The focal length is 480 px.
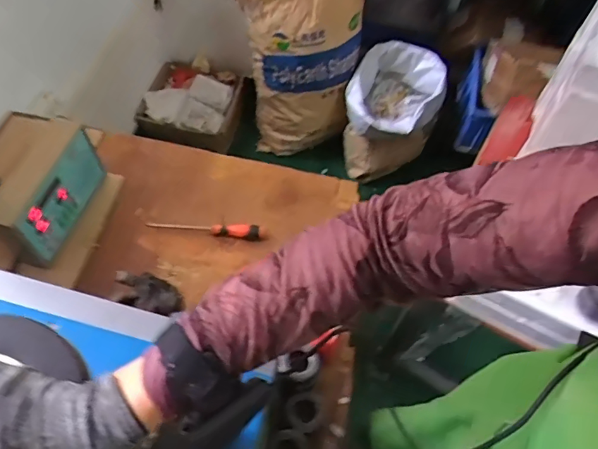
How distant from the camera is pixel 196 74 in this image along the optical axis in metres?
1.69

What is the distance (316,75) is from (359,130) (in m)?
0.23

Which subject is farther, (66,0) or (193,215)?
(66,0)

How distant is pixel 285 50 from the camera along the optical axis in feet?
4.74

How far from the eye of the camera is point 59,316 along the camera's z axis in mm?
595

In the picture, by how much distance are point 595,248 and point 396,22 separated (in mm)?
2004

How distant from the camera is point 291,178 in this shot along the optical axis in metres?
0.98

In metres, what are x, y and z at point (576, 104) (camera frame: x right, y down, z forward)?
(0.472, -0.204, 0.819)

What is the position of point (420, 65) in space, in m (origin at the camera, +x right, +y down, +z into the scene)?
(0.403, -0.529, 1.604)

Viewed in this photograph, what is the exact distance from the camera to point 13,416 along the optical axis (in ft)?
0.96

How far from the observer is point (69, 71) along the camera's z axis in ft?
4.77

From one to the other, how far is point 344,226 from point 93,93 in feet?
4.74

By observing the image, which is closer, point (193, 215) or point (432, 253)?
point (432, 253)

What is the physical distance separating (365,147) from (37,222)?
108.9 centimetres

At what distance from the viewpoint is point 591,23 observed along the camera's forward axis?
2.723 feet

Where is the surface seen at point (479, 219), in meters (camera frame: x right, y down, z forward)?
(0.105, -0.003, 0.280)

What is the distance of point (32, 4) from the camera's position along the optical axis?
4.328 feet

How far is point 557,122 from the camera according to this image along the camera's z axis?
848 mm

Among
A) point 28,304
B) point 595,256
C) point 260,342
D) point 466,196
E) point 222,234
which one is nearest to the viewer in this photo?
point 595,256

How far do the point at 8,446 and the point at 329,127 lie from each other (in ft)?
5.10

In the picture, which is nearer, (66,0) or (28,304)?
(28,304)

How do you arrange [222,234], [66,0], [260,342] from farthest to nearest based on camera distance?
[66,0] → [222,234] → [260,342]

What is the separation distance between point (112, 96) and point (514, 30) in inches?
56.59
